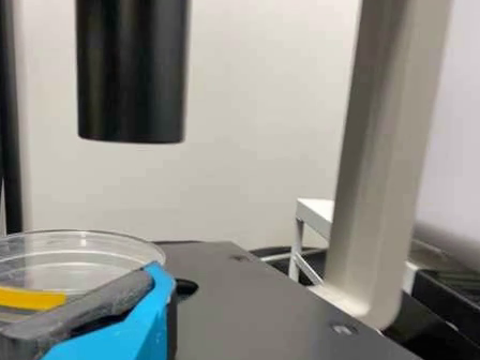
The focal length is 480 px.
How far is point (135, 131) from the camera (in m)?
0.180
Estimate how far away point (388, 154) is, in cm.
23.9
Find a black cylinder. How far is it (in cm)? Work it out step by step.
Location: (132, 21)
Edge pixels: (77, 61), (185, 61)
Size in pixels = 185 − 77 = 108 px
Real size ≈ 4.0 cm
Depth = focal length × real size / size in pixels = 480 × 4.0 / 108 = 17.8 cm
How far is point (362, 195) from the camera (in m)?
0.258
